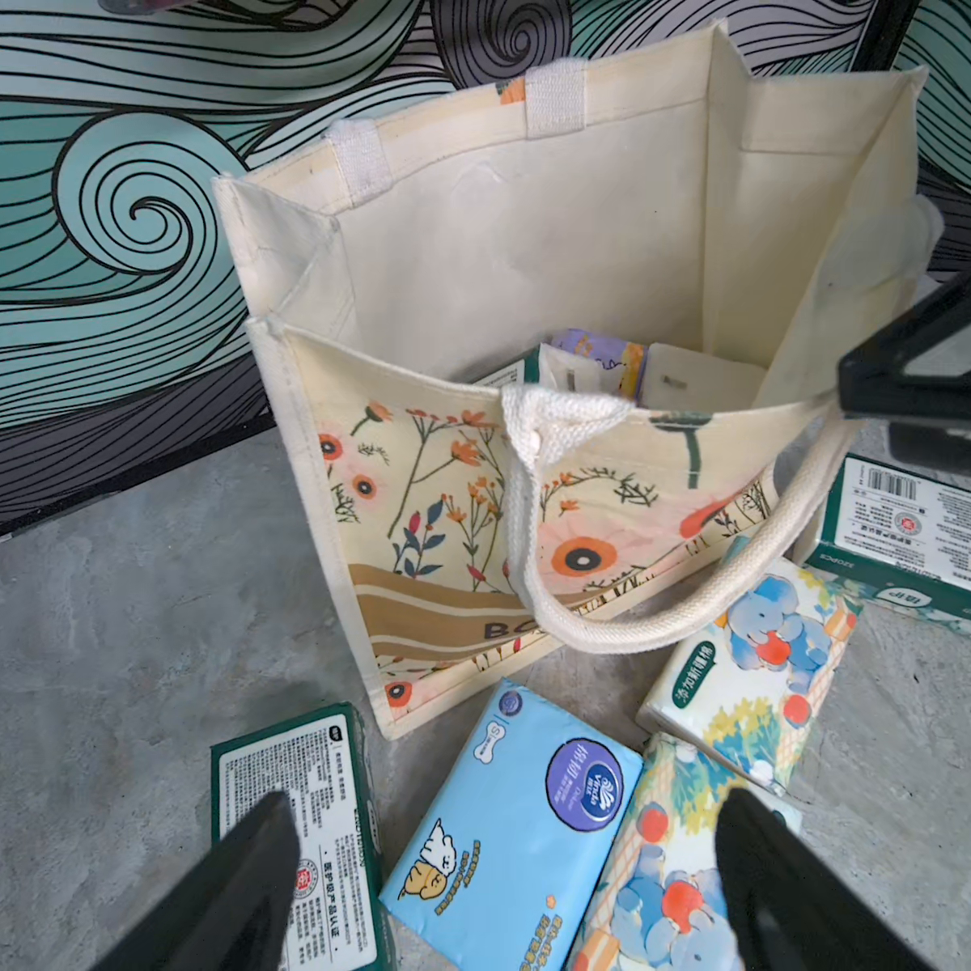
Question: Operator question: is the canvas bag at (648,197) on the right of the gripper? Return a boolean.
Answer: true

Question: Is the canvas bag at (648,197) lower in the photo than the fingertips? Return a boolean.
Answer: False.

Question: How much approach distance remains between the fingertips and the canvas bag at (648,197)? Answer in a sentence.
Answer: Looking down the gripper's axis, the fingertips are behind the canvas bag at (648,197) by 33.3 cm.

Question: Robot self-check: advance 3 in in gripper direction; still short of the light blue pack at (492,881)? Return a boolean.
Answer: true

